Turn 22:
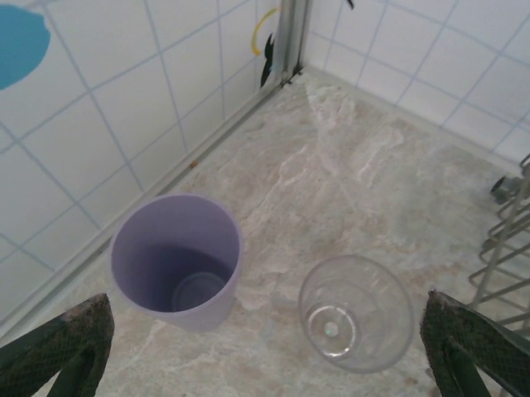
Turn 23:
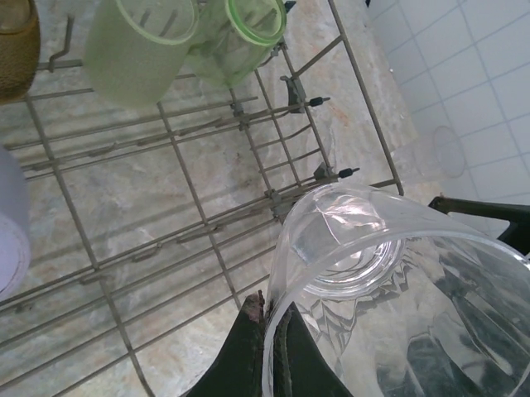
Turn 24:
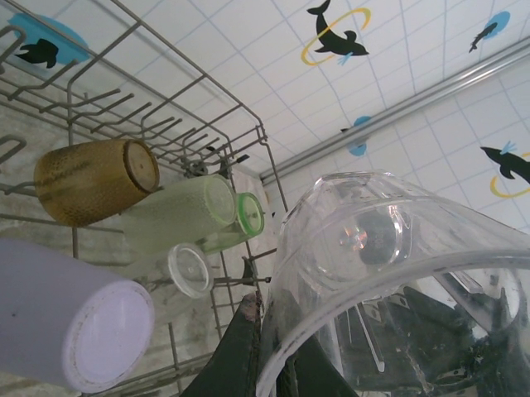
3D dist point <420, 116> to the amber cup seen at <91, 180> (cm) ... 78.5
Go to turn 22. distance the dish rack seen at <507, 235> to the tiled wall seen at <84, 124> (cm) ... 39.1
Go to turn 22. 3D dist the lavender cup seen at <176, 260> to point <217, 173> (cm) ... 14.0
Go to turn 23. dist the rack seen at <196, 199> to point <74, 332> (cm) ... 17.1
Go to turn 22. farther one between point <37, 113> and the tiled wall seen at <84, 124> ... tiled wall seen at <84, 124>
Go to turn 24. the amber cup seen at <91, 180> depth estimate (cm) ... 25.9
